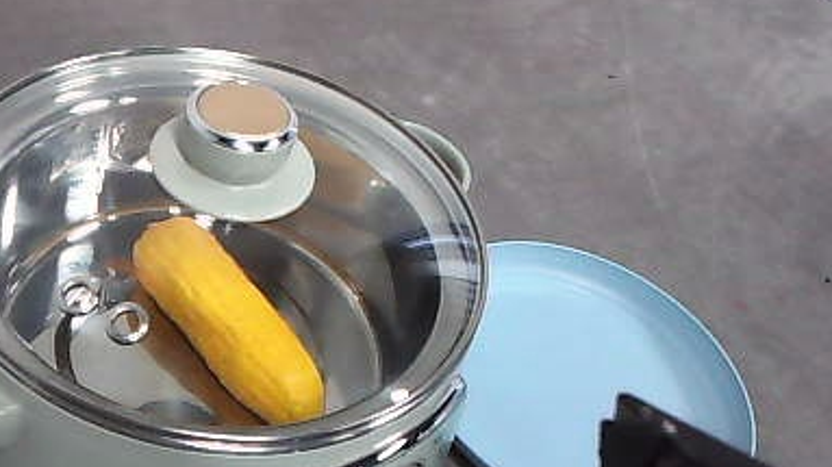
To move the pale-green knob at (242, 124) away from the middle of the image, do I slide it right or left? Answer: left
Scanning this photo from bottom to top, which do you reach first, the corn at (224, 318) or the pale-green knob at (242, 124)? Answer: the corn
